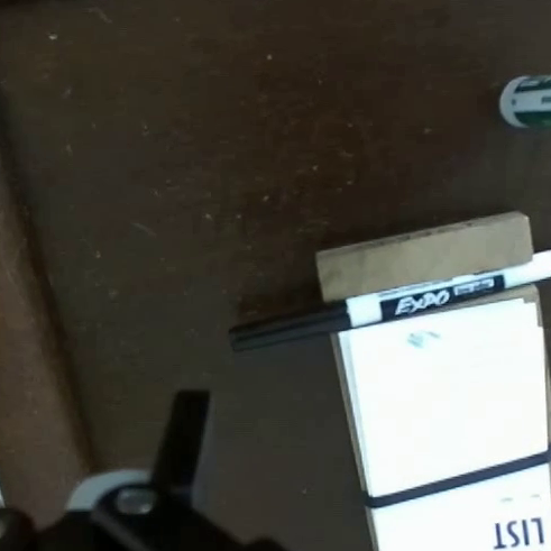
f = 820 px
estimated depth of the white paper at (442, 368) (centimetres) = 31.6
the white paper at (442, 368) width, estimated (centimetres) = 7.5
